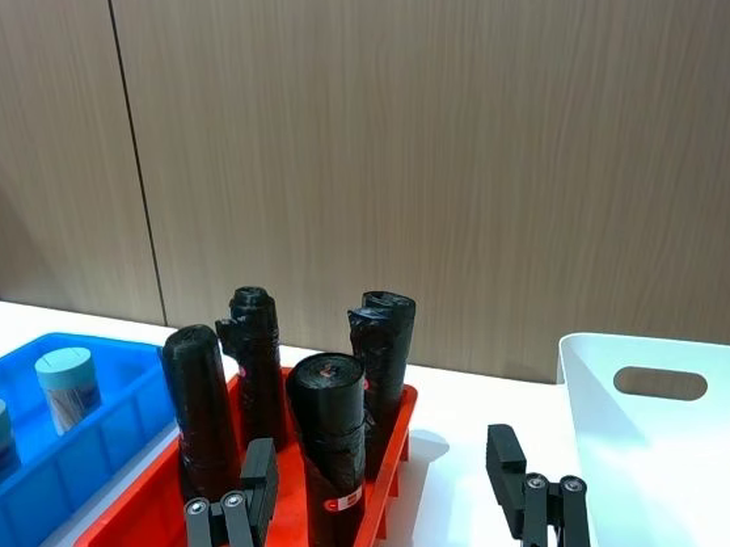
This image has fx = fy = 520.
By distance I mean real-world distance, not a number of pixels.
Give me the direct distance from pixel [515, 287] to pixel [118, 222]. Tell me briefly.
~54.9 cm
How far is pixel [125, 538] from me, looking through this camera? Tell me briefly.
The depth is 34.4 cm.
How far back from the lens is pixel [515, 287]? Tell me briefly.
58.6 cm.
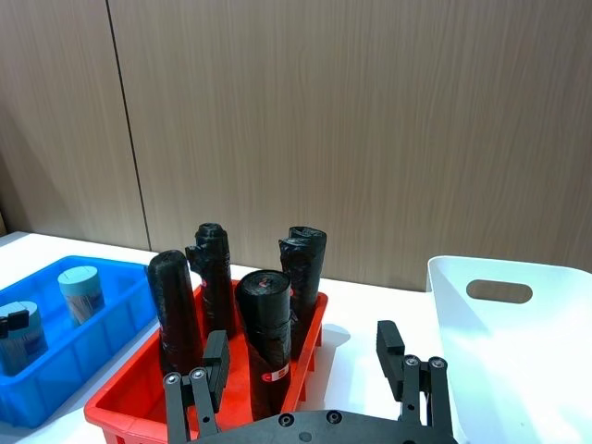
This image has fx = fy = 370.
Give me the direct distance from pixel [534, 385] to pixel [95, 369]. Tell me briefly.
~52.4 cm
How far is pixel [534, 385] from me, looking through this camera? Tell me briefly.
The depth is 42.3 cm.
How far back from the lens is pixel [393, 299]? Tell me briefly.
59.8 cm.
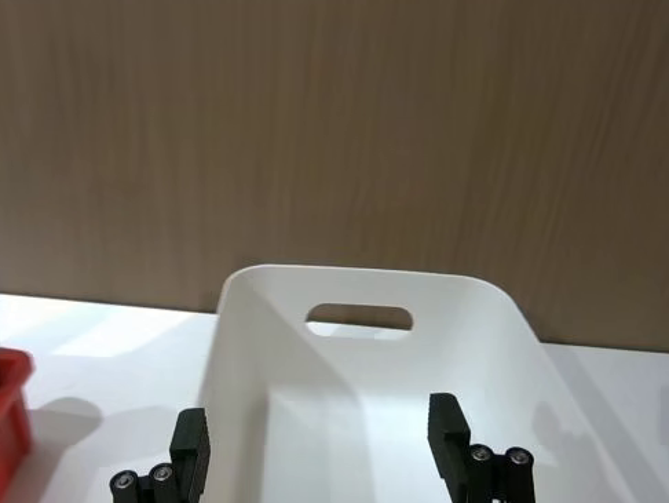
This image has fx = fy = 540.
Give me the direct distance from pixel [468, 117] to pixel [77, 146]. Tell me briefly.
~32.3 cm
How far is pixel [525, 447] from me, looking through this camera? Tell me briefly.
The depth is 33.6 cm.
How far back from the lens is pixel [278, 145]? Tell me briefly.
44.4 cm.
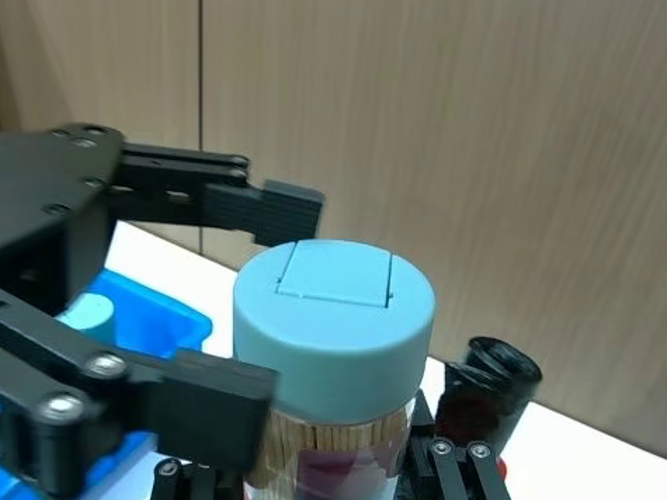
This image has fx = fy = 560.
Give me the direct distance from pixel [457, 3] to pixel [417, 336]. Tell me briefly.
~40.4 cm
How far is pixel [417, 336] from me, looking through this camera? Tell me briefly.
The depth is 11.2 cm.
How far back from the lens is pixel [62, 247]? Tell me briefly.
11.2 cm.
